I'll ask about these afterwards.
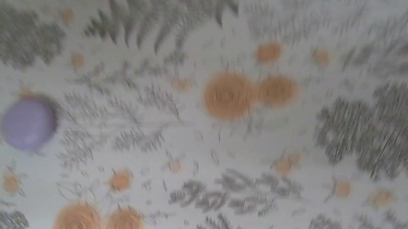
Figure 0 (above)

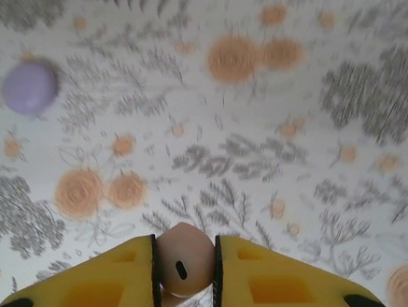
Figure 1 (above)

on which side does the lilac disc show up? Left.
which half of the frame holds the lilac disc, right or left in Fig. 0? Left.
